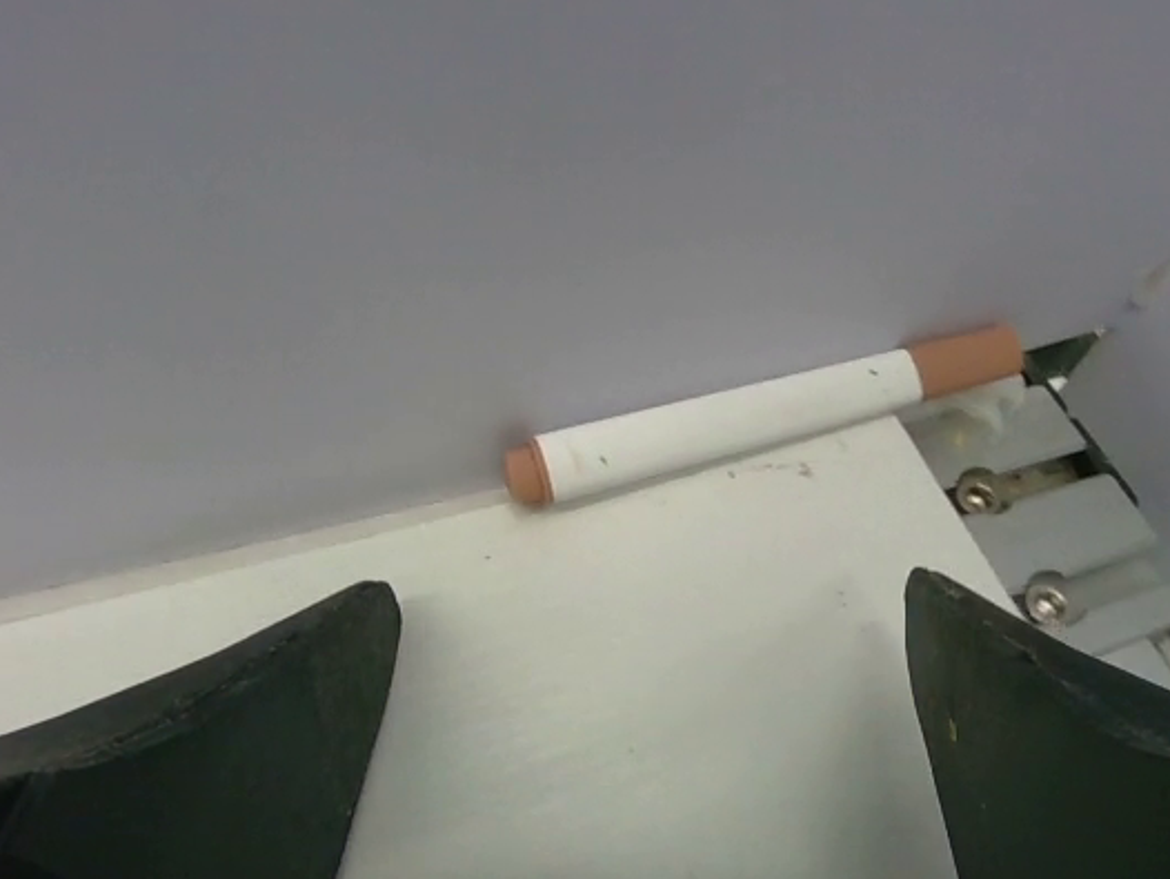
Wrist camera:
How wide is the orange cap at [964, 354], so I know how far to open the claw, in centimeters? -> 1.2 cm, roughly.
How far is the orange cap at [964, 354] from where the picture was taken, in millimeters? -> Maybe 192 mm.
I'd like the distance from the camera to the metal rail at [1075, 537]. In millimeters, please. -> 186 mm or so.
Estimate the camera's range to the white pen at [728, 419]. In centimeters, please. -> Approximately 17.3 cm.
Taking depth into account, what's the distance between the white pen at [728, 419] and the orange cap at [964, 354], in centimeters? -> About 5.8 cm.
